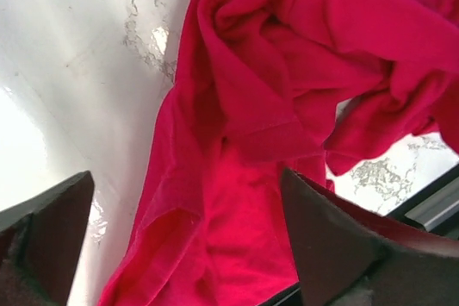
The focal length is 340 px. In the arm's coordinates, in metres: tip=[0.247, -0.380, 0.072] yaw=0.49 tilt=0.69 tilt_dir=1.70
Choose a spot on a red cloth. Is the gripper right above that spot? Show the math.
Red cloth: pixel (307, 20)
Going straight down, the gripper lands at: (181, 176)
Gap right in the image: about 0.064 m
Gap up in the image: about 0.069 m
Image right, in the arm's axes = (cos(yaw), sin(yaw)) = (cos(0.49), sin(0.49)) = (0.882, 0.471)
Image up, in the arm's axes = (-sin(yaw), cos(yaw)) = (-0.471, 0.882)
Move = gap right * image right + gap up * image up = 0.064 * (0.882, 0.471) + 0.069 * (-0.471, 0.882) = (0.024, 0.091) m
Goal = tip + move = (0.247, -0.380) + (0.024, 0.091) = (0.271, -0.289) m
Distance to move = sqrt(0.024^2 + 0.091^2) = 0.094 m
Lined up (within 0.02 m)? 0.094 >= 0.02, so no
